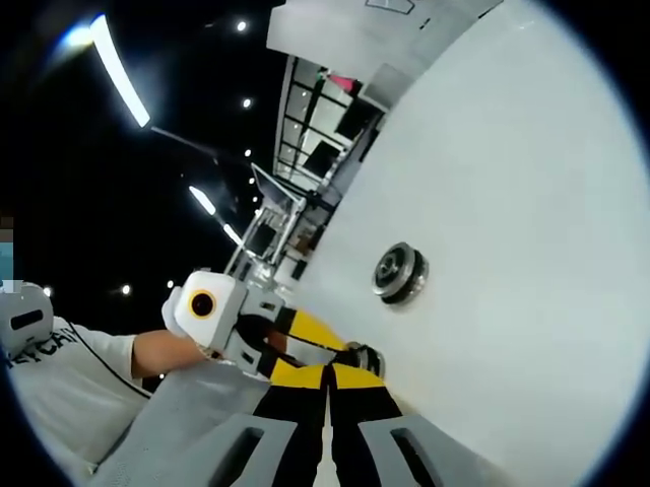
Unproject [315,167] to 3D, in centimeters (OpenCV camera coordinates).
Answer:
(-15.8, -115.5, 257.4)

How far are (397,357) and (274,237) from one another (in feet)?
12.02

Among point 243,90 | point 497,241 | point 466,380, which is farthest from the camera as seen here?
point 243,90

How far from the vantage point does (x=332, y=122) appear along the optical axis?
331.9 centimetres

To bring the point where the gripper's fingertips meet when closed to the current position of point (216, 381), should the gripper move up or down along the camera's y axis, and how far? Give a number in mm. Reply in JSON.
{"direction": "down", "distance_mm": 136}

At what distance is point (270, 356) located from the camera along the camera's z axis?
157mm

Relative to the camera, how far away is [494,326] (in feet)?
0.23

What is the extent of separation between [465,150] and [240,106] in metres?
3.64

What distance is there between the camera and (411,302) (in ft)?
0.45

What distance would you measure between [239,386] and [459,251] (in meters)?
0.34

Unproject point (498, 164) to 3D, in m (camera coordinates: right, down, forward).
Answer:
(0.120, -0.066, 0.105)

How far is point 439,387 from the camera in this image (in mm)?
79

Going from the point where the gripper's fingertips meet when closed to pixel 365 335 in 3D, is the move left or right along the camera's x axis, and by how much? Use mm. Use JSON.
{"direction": "right", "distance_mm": 27}

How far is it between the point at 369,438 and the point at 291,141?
195.16 inches

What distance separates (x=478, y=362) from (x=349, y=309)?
0.16 meters

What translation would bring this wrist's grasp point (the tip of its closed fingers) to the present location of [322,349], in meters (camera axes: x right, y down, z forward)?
(-0.010, 0.041, 0.102)

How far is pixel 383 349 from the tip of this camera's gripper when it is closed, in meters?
0.04

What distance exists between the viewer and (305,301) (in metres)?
0.43

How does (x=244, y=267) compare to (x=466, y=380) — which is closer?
(x=466, y=380)

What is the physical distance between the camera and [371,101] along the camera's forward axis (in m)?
1.37

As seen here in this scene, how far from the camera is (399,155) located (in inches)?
13.53

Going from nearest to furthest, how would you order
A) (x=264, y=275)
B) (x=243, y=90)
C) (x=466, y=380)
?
(x=466, y=380) < (x=243, y=90) < (x=264, y=275)

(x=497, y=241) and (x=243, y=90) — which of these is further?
(x=243, y=90)

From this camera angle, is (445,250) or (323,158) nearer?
(445,250)

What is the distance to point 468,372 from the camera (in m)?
0.07

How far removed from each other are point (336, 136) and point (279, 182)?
354.4cm

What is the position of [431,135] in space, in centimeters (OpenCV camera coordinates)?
(15.0, -17.9, 24.9)
